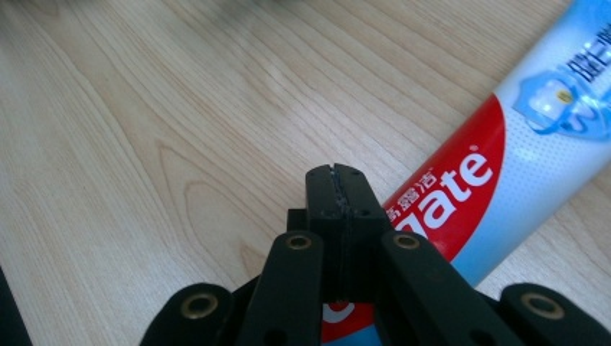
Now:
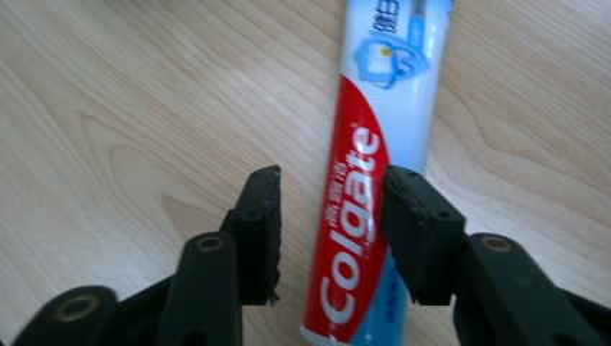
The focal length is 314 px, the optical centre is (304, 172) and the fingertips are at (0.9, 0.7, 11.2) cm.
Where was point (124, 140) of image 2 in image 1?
[202, 176]
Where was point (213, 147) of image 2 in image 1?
[301, 193]
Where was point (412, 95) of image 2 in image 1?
[564, 157]
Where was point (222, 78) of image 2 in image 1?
[314, 114]
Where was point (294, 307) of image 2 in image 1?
out of view
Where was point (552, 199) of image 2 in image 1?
out of view
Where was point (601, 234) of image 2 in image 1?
out of view
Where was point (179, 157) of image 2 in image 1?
[261, 201]
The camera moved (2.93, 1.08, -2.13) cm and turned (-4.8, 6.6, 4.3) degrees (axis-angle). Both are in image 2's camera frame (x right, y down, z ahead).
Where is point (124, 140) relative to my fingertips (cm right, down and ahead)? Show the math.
Match in image 1: (202, 176)
Lens distortion: small
Without the rotation = (202, 176) rotated by (4.8, -6.6, -4.3) degrees = (160, 159)
Parallax in x = 160 - 124 = 36 px
Pixels from centre = 160 - 304 = -144 px
Depth = (focal length * move right - pixels from centre * move ahead) / parallax = (314 * 2.93 - (-144) * (-2.13)) / 36 = (920.02 - 306.72) / 36 = 613.3 / 36 = 17.0 cm
Right of the camera = (x - centre x) * depth / focal length = (124 - 304) * 17.0 / 314 = -9.7 cm
Down from the camera = (y - centre y) * depth / focal length = (140 - 172) * 17.0 / 314 = -1.7 cm
From the fingertips = (right, down, depth) - fingertips = (-9.7, -1.7, 17.0) - (0.9, 0.7, 11.2) = (-10.6, -2.4, 5.8) cm
Between the fingers? no
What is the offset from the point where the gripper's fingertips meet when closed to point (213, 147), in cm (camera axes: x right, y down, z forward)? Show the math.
Match in image 1: (301, 193)
Lens distortion: small
Without the rotation = (301, 193) rotated by (4.8, -6.6, -4.3) degrees = (265, 168)
Parallax in x = 265 - 213 = 52 px
Pixels from centre = 265 - 304 = -39 px
Depth = (focal length * move right - pixels from centre * move ahead) / parallax = (314 * 2.93 - (-39) * (-2.13)) / 52 = (920.02 - 83.07) / 52 = 836.95 / 52 = 16.1 cm
Right of the camera = (x - centre x) * depth / focal length = (213 - 304) * 16.1 / 314 = -4.7 cm
Down from the camera = (y - centre y) * depth / focal length = (147 - 172) * 16.1 / 314 = -1.3 cm
From the fingertips = (right, down, depth) - fingertips = (-4.7, -1.3, 16.1) - (0.9, 0.7, 11.2) = (-5.6, -2.0, 4.9) cm
Between the fingers? no
